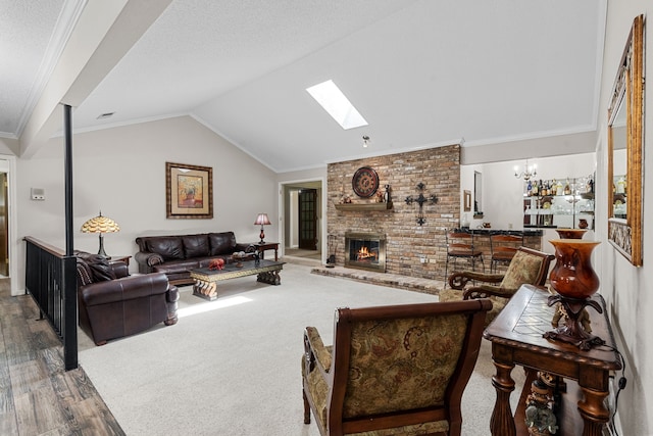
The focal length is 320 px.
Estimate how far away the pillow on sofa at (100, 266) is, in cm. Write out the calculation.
Edge pixels: (93, 254), (106, 280)
Physical size ≈ 30.2 cm
Apparent size = √((106 − 93)² + (280 − 254)²) = 29 px
Distance from the camera = focal length × physical size / apparent size = 320 × 30.2 / 29 = 333.2 cm
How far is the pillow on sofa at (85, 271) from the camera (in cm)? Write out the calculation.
Edge pixels: (81, 258), (85, 285)
Physical size ≈ 27.2 cm
Apparent size = √((85 − 81)² + (285 − 258)²) = 27 px
Distance from the camera = focal length × physical size / apparent size = 320 × 27.2 / 27 = 322.4 cm
